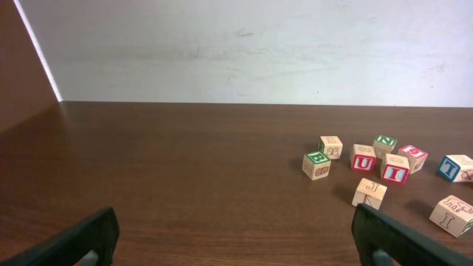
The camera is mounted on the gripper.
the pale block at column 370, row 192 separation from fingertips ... 27 cm.
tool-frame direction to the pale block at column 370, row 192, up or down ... Down.
